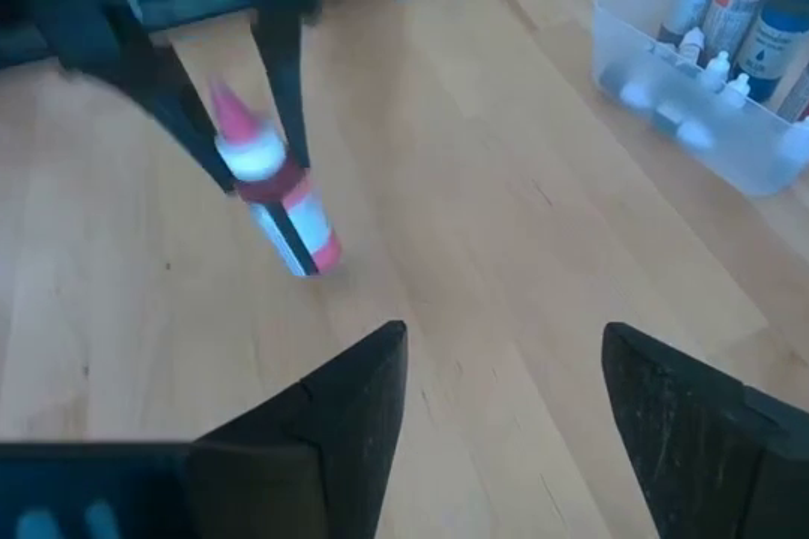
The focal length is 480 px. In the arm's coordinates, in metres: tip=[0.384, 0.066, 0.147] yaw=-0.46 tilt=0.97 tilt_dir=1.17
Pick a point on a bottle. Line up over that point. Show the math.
Bottle: at (279, 202)
Spot straight below the gripper: (514, 486)
Error right in the image ~ -0.108 m
Error up in the image ~ 0.113 m
Image right, in the arm's axes = (cos(yaw), sin(yaw)) = (cos(-0.46), sin(-0.46)) = (0.896, -0.444)
Image up, in the arm's axes = (-sin(yaw), cos(yaw)) = (0.444, 0.896)
Move = error right * image right + error up * image up = -0.108 * (0.896, -0.444) + 0.113 * (0.444, 0.896) = (-0.047, 0.149) m
New position = tip + move = (0.384, 0.066) + (-0.047, 0.149) = (0.337, 0.215) m
Length of the move = sqrt((-0.047)**2 + 0.149**2) = 0.156 m
Lined up already (within 0.02 m)? 0.156 >= 0.02, so no
